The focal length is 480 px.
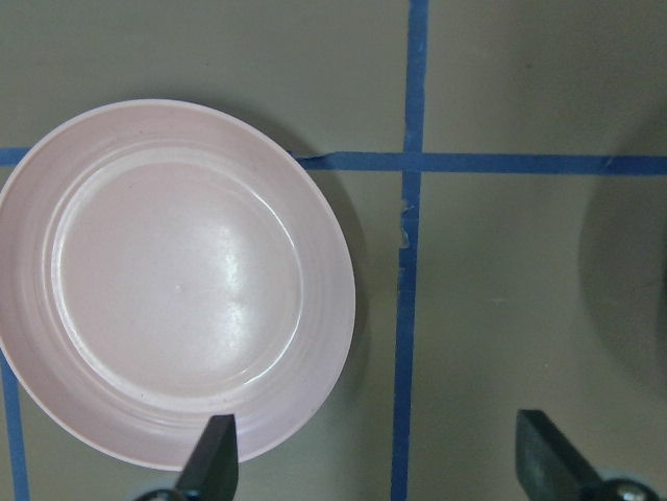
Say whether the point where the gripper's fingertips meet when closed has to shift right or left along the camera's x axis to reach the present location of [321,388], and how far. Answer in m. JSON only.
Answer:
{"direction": "left", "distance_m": 0.020}

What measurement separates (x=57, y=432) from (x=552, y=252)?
0.32m

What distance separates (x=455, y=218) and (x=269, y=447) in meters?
0.16

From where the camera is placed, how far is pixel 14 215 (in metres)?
0.26

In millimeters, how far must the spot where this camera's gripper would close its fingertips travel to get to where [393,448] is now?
142

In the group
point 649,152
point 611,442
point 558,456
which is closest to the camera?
point 558,456

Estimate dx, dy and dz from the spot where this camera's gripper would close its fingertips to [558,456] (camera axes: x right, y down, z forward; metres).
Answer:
(0.043, -0.007, -0.040)

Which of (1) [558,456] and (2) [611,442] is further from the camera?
(2) [611,442]

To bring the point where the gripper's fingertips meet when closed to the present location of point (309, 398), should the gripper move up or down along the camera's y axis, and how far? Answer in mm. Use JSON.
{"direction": "down", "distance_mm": 23}

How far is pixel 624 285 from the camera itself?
0.855 ft

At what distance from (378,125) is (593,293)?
148 millimetres

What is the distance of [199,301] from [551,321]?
19.7 cm

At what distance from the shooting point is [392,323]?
27.4cm

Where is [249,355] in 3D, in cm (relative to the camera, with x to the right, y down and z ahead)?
(-5.0, 5.9, 27.9)

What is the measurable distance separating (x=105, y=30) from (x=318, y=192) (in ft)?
0.47

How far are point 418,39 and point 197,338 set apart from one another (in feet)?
0.66

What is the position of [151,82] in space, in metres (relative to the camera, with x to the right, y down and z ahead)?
(-0.099, -0.091, 0.260)

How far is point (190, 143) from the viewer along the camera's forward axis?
0.826 ft

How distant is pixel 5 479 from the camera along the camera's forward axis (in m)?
0.31

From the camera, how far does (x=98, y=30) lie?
256mm

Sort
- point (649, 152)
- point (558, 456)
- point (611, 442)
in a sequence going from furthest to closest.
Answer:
point (611, 442) → point (649, 152) → point (558, 456)

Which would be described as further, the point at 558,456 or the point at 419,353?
the point at 419,353

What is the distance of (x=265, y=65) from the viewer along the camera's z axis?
25.3 cm

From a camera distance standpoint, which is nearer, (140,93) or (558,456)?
(558,456)

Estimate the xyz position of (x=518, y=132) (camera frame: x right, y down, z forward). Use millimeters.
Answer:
(94, -62, 250)

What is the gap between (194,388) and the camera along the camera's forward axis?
0.935 ft

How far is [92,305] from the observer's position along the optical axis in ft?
0.92
